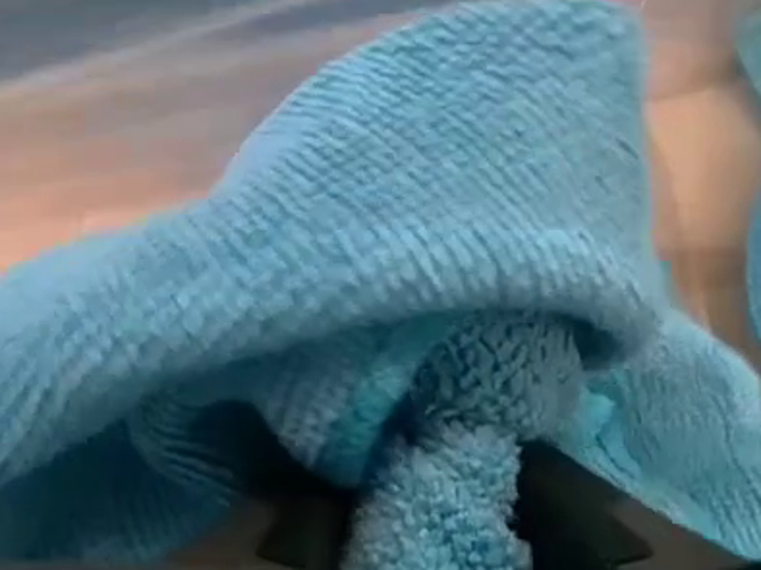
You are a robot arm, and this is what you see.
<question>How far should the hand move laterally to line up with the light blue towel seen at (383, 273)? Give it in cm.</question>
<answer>0.8 cm to the left.</answer>
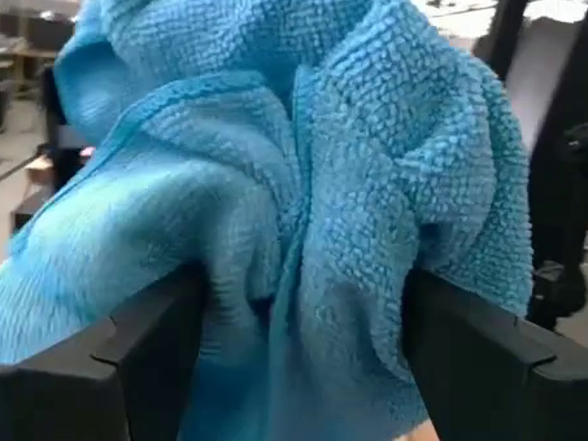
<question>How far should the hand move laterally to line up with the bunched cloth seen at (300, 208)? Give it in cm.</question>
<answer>0.2 cm to the left.</answer>
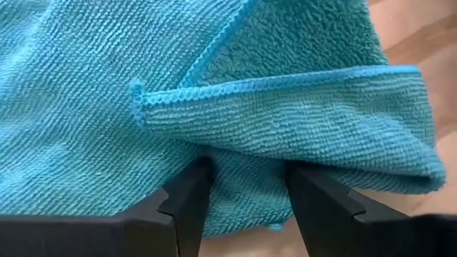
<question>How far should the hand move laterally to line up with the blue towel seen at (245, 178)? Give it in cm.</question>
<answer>0.3 cm to the left.</answer>
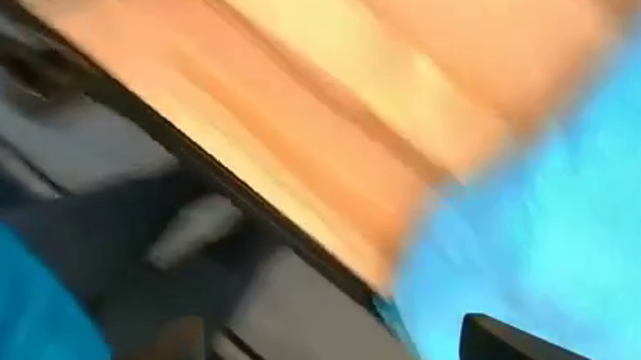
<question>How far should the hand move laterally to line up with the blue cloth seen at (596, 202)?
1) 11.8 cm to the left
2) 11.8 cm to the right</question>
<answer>2</answer>
